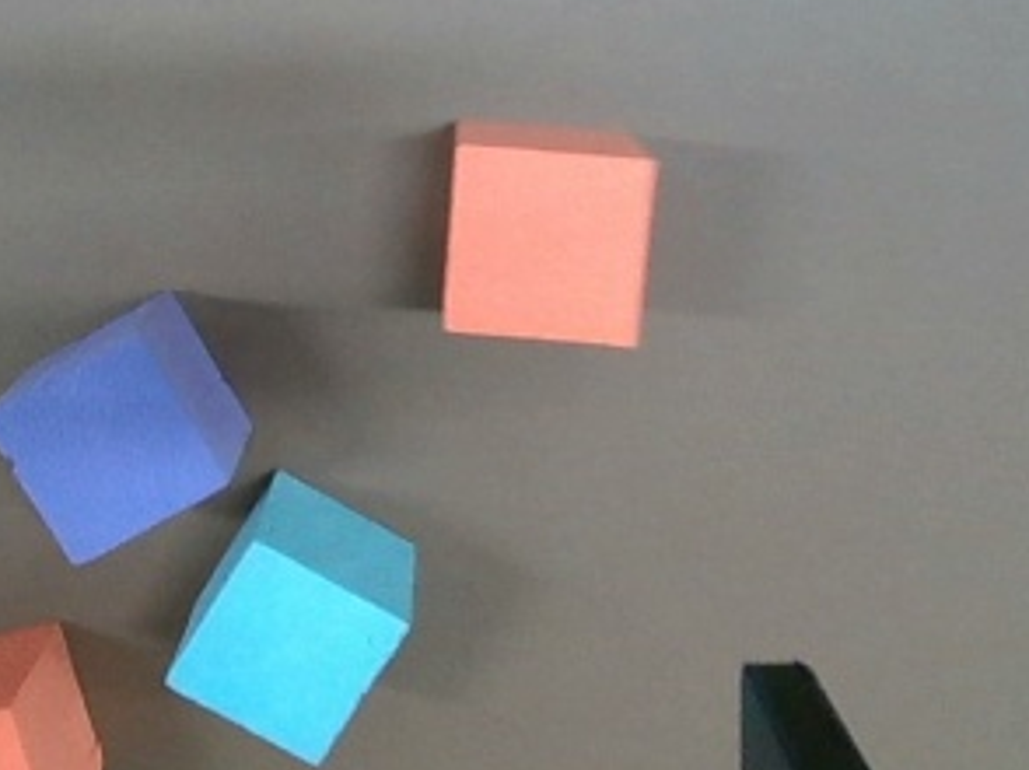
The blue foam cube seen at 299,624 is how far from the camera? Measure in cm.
44.1 centimeters
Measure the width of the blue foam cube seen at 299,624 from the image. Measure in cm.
6.3 centimeters
